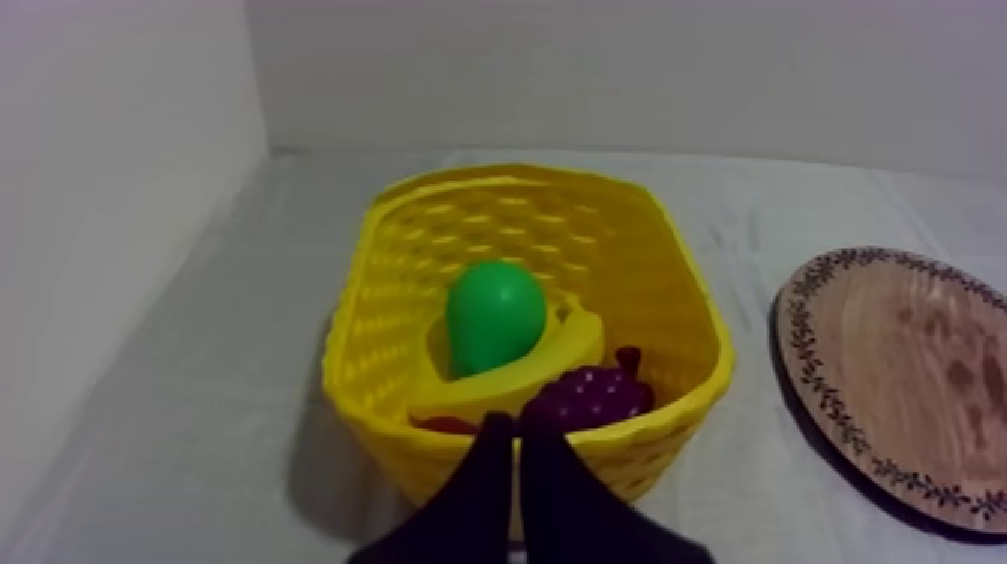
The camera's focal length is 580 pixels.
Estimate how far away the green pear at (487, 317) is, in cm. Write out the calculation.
True size ≈ 6.2 cm
Edges: (445, 320), (545, 314)
Apparent size = √((545 − 445)² + (320 − 314)²) = 100 px
Depth = focal length × true size ÷ apparent size = 580 × 6.2 ÷ 100 = 36.0 cm
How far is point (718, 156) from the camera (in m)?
0.667
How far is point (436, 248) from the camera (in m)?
0.394
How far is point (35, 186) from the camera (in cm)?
31.9
